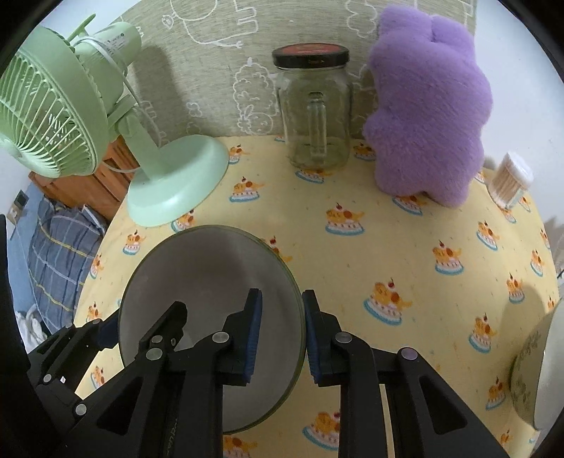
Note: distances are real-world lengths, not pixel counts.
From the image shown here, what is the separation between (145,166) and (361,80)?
29.6 cm

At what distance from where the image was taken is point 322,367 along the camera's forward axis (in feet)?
0.218

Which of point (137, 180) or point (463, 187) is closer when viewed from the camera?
point (463, 187)

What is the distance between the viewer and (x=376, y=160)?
19.8 cm

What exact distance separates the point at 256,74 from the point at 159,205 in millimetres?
207

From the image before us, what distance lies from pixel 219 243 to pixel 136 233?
0.184 meters

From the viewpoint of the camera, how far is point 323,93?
0.493 ft

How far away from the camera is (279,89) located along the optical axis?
16.5 centimetres

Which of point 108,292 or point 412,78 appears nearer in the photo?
point 412,78

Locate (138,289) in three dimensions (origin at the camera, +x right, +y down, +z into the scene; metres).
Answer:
(-0.098, 0.033, 0.125)

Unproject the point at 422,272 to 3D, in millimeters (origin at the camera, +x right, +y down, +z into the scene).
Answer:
(129, 28, 165)

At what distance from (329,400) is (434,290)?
128 mm

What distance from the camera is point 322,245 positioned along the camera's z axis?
19.4cm

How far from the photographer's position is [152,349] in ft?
0.215

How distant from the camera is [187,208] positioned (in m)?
0.239

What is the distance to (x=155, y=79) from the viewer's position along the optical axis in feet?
0.726

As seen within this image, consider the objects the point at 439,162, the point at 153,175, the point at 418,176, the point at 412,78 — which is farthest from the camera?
the point at 153,175

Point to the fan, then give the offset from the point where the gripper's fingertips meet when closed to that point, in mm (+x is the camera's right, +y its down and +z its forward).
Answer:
[176,183], offset (-131, -109, 114)
